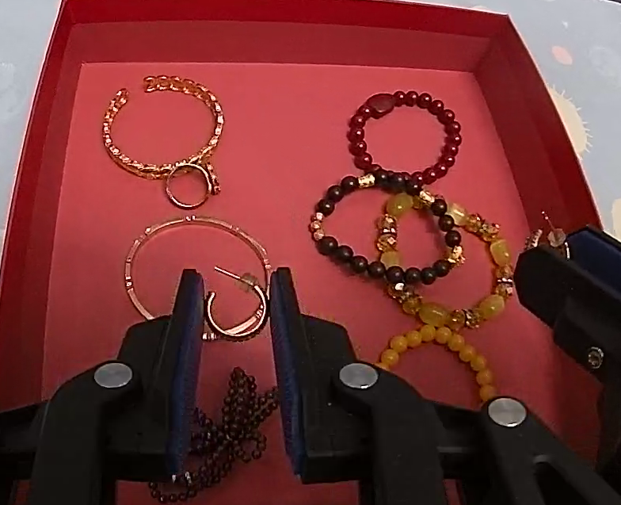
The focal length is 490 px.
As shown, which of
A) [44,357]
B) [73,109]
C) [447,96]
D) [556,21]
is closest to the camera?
[44,357]

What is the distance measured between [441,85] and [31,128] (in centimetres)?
22.1

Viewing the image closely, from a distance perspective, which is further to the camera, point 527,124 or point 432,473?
point 527,124

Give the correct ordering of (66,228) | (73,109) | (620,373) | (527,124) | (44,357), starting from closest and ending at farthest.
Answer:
1. (620,373)
2. (44,357)
3. (66,228)
4. (73,109)
5. (527,124)

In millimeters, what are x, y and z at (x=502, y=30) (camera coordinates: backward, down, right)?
(-242, -119, 114)

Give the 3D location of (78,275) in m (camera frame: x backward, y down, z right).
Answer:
(-0.189, 0.013, -0.096)

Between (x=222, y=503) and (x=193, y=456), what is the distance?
0.075 feet

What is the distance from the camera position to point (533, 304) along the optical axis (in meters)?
0.12

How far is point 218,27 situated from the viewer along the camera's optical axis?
220 millimetres

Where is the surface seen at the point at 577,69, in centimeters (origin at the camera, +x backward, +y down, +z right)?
(-31.2, -12.4, 20.8)

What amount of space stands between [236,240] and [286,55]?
10.8 centimetres

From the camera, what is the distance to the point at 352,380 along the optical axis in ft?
0.27

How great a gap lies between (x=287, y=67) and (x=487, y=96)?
0.399 feet

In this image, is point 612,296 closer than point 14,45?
Yes

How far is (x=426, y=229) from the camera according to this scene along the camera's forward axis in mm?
232

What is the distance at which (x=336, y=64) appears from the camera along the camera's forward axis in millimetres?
257

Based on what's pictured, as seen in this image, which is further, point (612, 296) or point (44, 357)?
point (44, 357)

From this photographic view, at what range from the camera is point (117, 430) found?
2.76 inches

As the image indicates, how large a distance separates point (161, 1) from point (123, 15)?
21 millimetres

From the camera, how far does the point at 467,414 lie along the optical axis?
82 mm

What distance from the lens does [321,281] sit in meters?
0.21

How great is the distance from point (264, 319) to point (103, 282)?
69mm

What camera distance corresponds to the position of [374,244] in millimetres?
224
